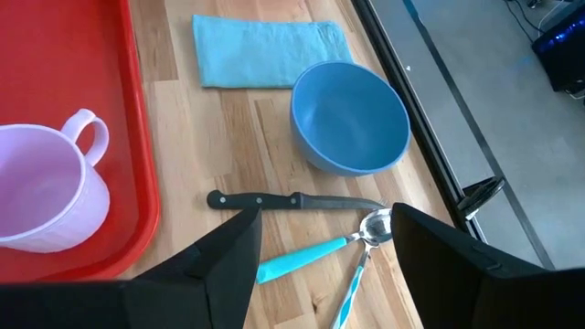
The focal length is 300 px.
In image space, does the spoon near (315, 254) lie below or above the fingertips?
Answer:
below
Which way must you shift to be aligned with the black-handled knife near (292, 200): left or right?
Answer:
left
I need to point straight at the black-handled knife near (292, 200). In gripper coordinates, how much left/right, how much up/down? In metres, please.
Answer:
left by 0.018 m; down by 0.103 m
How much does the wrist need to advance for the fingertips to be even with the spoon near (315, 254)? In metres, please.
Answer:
0.177 m
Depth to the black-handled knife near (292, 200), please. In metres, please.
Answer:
0.342 m
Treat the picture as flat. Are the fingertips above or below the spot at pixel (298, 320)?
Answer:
above
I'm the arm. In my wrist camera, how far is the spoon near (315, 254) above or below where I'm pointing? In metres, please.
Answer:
down by 0.153 m
